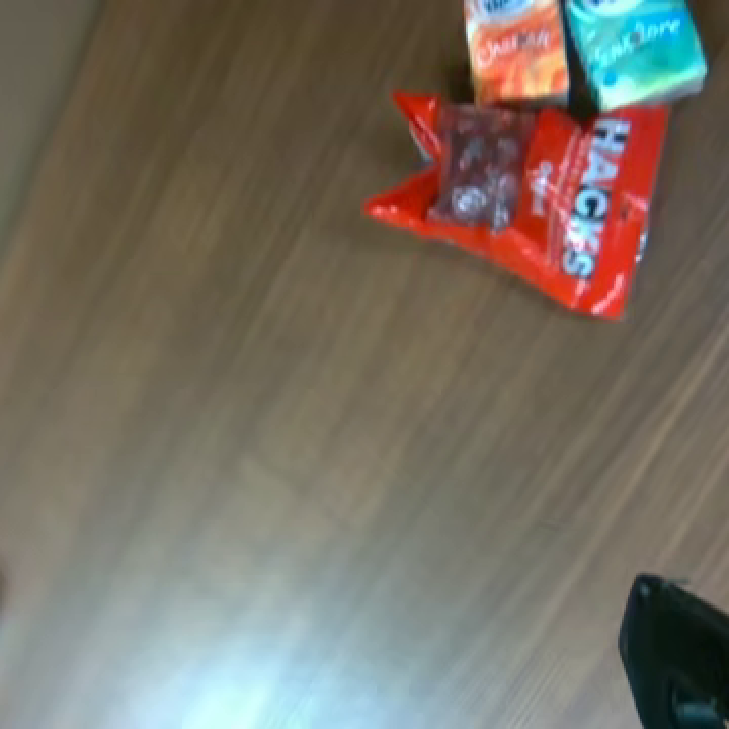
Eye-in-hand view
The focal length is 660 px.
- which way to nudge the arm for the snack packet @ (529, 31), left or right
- I'd say right.
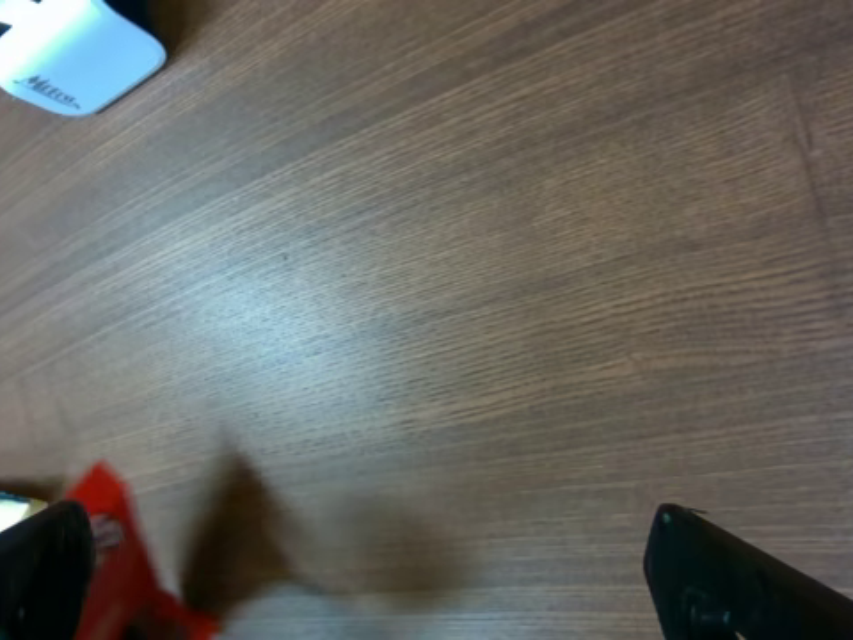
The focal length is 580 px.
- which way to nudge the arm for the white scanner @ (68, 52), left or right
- I'd say left.
